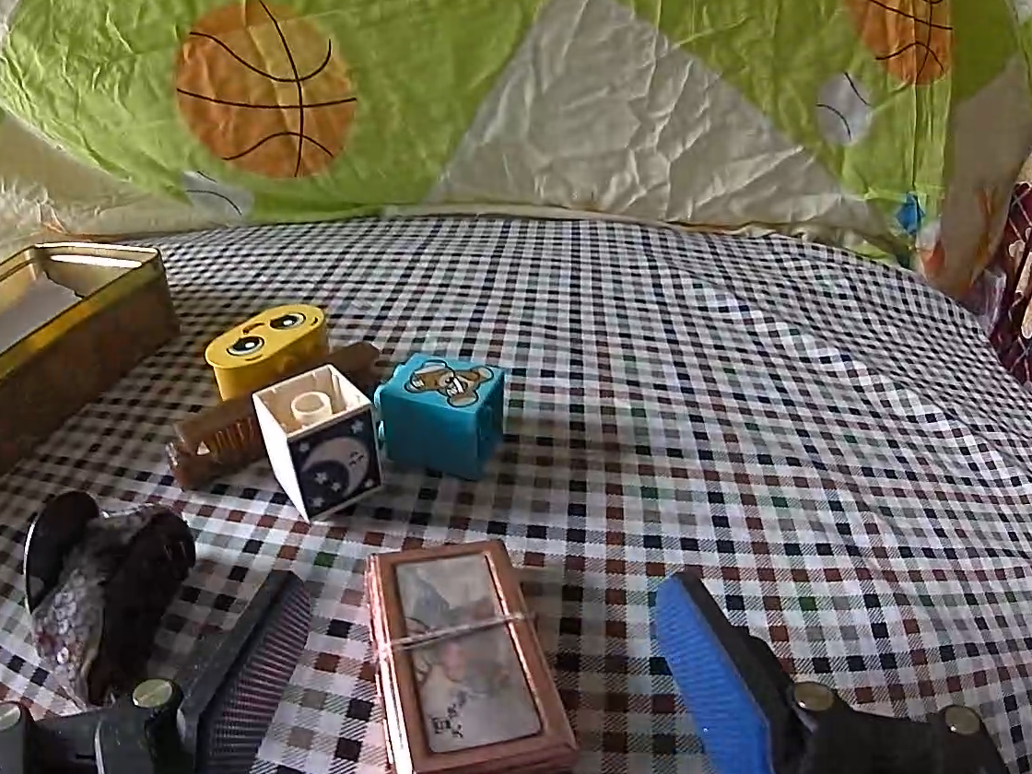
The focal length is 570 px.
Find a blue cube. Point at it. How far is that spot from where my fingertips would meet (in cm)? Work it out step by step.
Where the fingertips would meet: pixel (485, 583), depth ≈ 12.9 cm
Blue cube: pixel (439, 406), depth ≈ 19.4 cm
Ahead = object depth - fingertip depth = 19.4 - 12.9 = 6.5 cm
Right of the fingertips ≈ -1.5 cm
Down from the fingertips ≈ -4.4 cm
Straight-line distance = sqrt(ahead^2 + right^2 + down^2) = sqrt(6.5^2 + (-1.5)^2 + (-4.4)^2) = 8.0 cm
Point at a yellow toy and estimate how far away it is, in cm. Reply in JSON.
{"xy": [276, 340], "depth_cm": 23.3}
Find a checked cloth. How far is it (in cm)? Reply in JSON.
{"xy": [783, 419], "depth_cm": 23.8}
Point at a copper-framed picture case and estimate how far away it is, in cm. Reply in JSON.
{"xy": [471, 697], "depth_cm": 12.3}
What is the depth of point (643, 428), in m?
0.23
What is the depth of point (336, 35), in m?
0.34
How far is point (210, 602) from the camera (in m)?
0.16
